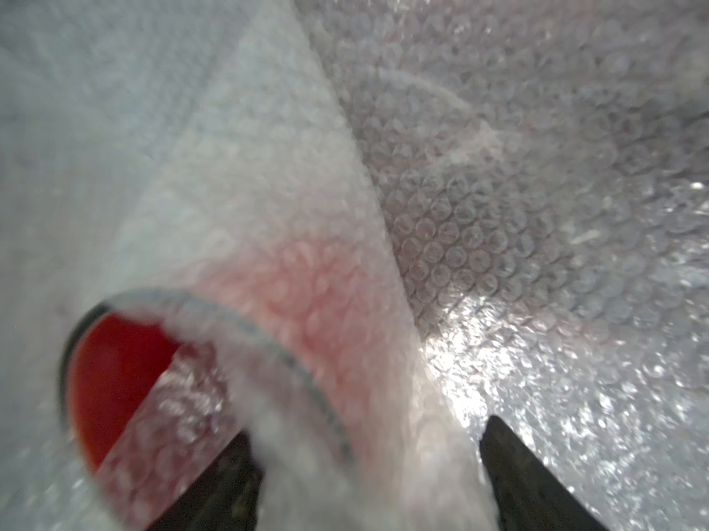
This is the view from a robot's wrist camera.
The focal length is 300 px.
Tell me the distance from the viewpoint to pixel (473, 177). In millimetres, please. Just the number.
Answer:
128
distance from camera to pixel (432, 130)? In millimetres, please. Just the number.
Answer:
129
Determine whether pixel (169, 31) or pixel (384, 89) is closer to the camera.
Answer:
pixel (384, 89)
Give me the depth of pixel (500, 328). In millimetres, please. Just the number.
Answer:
137
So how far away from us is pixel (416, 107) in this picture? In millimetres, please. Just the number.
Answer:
129
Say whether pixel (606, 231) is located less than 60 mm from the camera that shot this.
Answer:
No.
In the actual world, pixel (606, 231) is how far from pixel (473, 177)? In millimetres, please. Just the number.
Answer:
57
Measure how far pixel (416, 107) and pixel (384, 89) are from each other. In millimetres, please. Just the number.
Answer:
16
